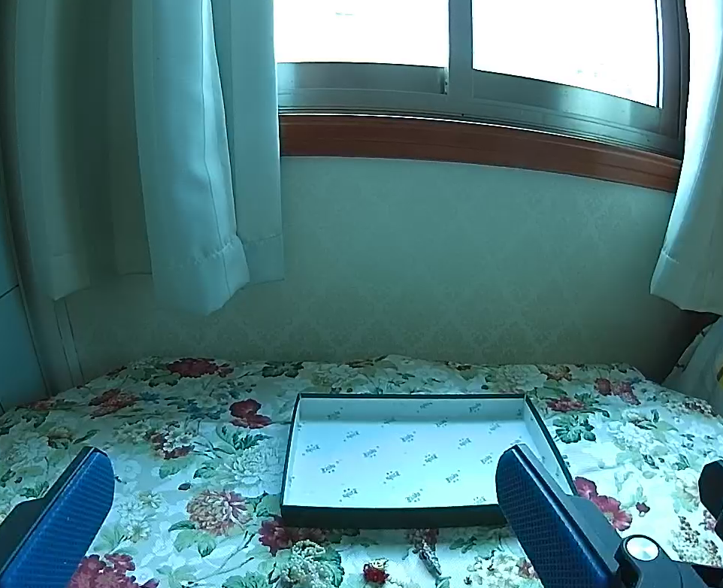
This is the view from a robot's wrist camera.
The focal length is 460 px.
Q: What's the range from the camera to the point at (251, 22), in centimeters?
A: In camera coordinates, the point at (251, 22) has a depth of 57.1 cm.
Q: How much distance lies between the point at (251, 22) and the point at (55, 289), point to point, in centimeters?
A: The point at (251, 22) and the point at (55, 289) are 51.7 cm apart.
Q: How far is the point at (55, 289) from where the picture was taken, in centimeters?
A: The camera sees the point at (55, 289) at a depth of 63.5 cm.
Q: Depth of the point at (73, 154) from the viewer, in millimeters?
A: The point at (73, 154) appears at a camera distance of 600 mm.
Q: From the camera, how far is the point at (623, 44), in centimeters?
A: The camera is separated from the point at (623, 44) by 80.3 cm.
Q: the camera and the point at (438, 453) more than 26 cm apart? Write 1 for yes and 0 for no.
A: 1
